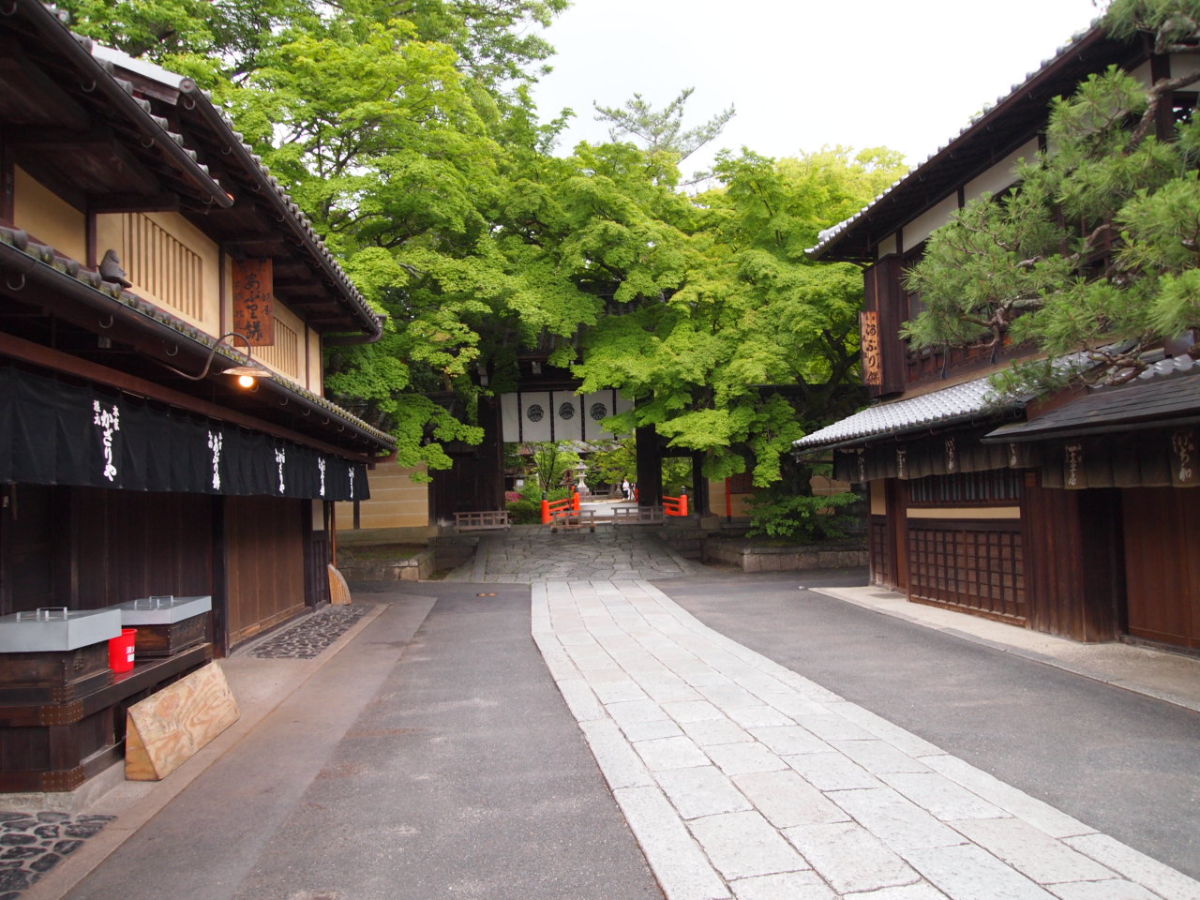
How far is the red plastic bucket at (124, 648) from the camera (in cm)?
576.2
